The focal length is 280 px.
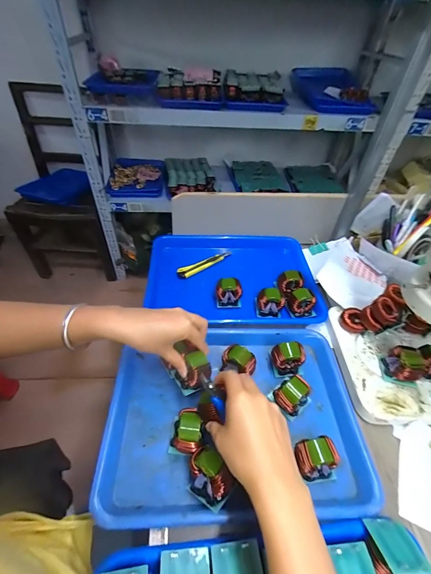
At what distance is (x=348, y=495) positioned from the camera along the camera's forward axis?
331 millimetres

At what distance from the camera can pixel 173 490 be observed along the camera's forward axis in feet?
1.078

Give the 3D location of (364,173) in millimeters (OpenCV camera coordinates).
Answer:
(294, -224, 544)

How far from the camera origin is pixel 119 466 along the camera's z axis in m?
0.337

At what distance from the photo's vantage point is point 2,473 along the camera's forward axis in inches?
15.16

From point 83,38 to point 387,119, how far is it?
117.8 centimetres

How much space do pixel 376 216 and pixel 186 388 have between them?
56.4 cm

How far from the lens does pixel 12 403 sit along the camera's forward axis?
3.688 ft

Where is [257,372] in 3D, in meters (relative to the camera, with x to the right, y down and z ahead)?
(0.071, 0.145, 0.467)

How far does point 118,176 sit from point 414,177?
1.601m

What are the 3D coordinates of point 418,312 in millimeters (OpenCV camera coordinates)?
(241, 31, 327)

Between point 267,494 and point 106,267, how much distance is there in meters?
1.721

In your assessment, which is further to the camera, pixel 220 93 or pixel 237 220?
pixel 237 220

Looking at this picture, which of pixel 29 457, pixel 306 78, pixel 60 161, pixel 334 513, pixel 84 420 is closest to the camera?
pixel 334 513

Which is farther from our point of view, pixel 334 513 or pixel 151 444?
pixel 151 444

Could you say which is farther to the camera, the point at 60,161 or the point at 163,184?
the point at 60,161

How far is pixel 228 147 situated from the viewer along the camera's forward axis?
4.393 ft

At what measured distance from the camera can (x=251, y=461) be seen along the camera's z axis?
0.237 meters

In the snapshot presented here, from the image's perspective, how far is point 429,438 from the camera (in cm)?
38.7

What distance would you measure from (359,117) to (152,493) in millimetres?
1298

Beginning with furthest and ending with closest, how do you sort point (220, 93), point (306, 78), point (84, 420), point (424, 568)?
point (306, 78)
point (84, 420)
point (220, 93)
point (424, 568)

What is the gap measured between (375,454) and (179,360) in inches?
11.63

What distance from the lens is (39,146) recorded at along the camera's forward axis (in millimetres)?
1541
